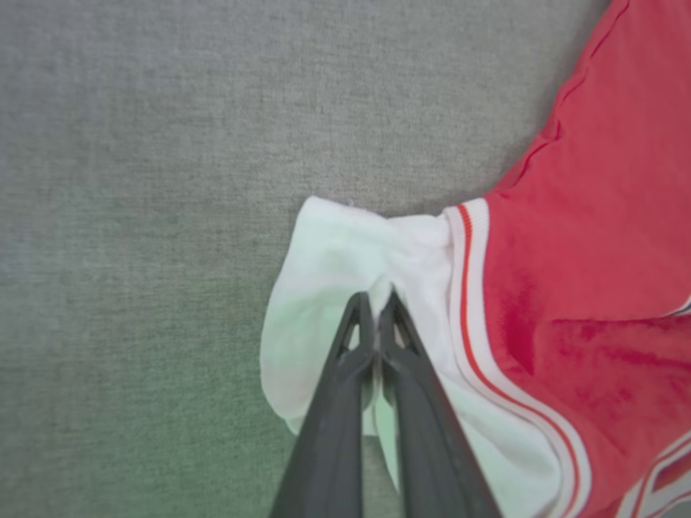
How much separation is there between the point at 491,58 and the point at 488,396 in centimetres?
13.4

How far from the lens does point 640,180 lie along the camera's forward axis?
0.13 meters

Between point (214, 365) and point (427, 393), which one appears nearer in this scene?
point (427, 393)

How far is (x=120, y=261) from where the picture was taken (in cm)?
10.9

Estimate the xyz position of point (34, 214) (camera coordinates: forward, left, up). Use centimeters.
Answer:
(10.7, 9.0, 1.3)

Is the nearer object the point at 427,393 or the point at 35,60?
the point at 427,393

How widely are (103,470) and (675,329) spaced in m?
0.20

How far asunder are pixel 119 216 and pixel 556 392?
0.493 feet

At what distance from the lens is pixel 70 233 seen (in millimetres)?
108

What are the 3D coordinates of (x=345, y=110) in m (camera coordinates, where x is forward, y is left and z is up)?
(0.122, 0.000, 0.052)

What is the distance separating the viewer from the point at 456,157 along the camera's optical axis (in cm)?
13.0

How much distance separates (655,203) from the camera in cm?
13.0

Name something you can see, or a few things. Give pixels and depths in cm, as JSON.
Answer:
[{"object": "shirt", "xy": [638, 180], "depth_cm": 13.1}, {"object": "sleeve", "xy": [336, 245], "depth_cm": 11.2}]

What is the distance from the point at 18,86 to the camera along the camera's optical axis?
0.367 ft

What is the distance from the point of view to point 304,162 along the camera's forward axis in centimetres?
11.8

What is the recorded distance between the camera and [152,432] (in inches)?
4.18

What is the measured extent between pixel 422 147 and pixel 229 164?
0.07 meters
